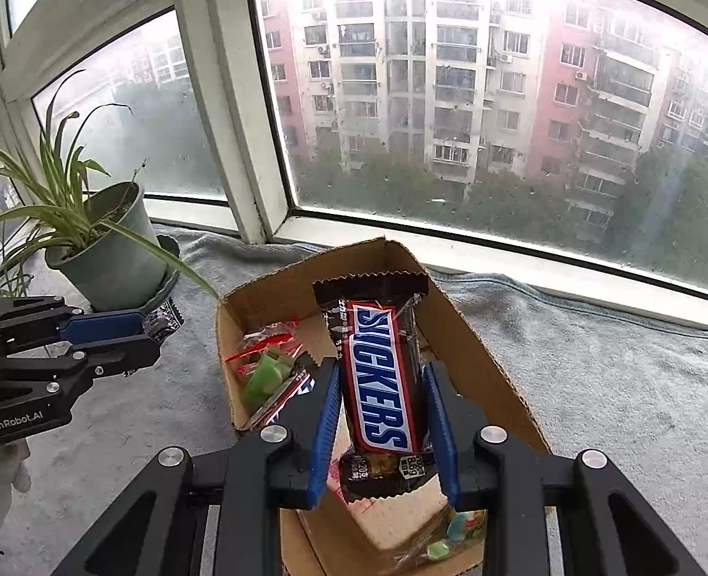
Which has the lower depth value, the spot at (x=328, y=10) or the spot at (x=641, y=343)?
Of the two, the spot at (x=328, y=10) and the spot at (x=641, y=343), the one nearest the camera is the spot at (x=328, y=10).
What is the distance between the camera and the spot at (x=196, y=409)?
As far as I can tell, the spot at (x=196, y=409) is 27.4 cm from the camera.
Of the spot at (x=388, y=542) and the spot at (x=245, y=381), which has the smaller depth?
Looking at the spot at (x=388, y=542) and the spot at (x=245, y=381), the camera sits closer to the spot at (x=388, y=542).
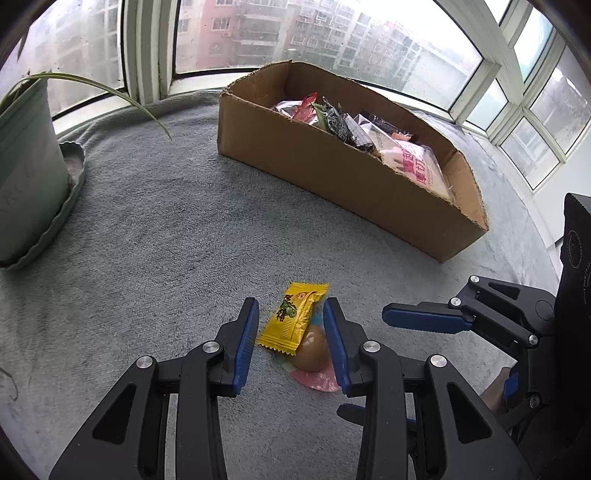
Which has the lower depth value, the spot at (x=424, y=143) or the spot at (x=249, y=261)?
Of the two, the spot at (x=424, y=143) and the spot at (x=249, y=261), the one nearest the camera is the spot at (x=249, y=261).
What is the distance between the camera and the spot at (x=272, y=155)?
As far as I can tell, the spot at (x=272, y=155) is 16.7 cm from the camera.
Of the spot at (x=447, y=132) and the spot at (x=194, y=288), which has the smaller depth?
Looking at the spot at (x=447, y=132) and the spot at (x=194, y=288), the camera sits closer to the spot at (x=194, y=288).
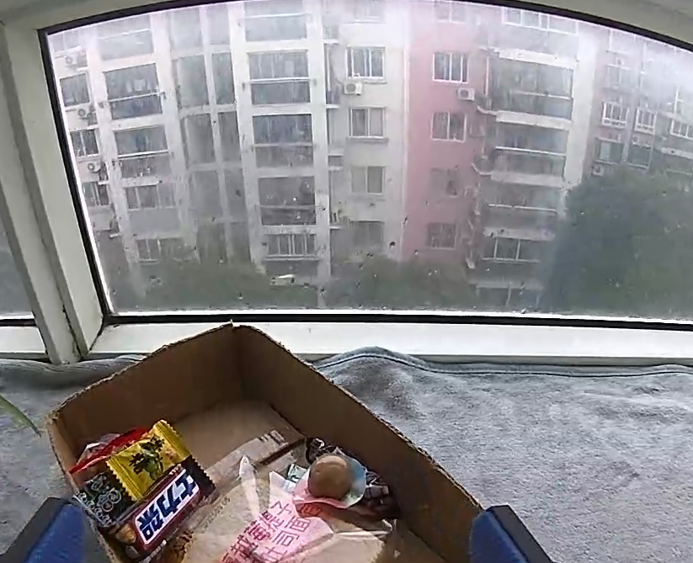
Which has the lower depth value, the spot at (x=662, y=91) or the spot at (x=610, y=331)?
Of the two, the spot at (x=662, y=91) and the spot at (x=610, y=331), the one nearest the camera is the spot at (x=662, y=91).
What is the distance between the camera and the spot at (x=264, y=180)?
As far as I can tell, the spot at (x=264, y=180) is 41.0 cm from the camera.
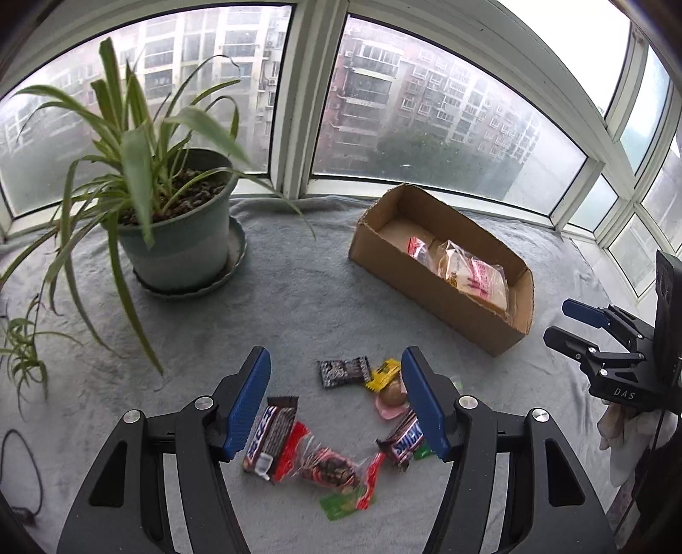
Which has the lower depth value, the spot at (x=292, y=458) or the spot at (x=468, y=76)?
Of the two, the spot at (x=292, y=458) and the spot at (x=468, y=76), the one nearest the camera is the spot at (x=292, y=458).
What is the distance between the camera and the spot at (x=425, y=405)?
As far as I can tell, the spot at (x=425, y=405) is 8.1 cm from the camera.
